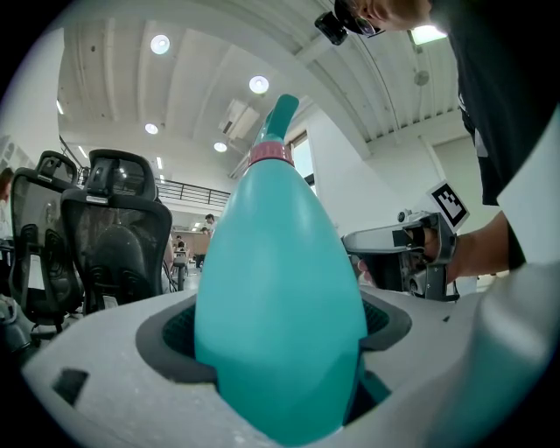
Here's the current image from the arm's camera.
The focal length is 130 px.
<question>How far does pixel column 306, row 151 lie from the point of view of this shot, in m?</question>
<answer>3.68</answer>
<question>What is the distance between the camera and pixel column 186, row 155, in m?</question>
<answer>4.62</answer>
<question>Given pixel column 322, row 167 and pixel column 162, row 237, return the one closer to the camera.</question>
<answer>pixel column 162, row 237</answer>
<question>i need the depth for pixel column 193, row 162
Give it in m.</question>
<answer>4.87</answer>
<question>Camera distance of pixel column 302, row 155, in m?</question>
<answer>3.82</answer>
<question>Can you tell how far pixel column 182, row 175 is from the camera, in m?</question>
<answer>4.66</answer>
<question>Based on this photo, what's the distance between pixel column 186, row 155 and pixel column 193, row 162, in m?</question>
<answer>0.44</answer>
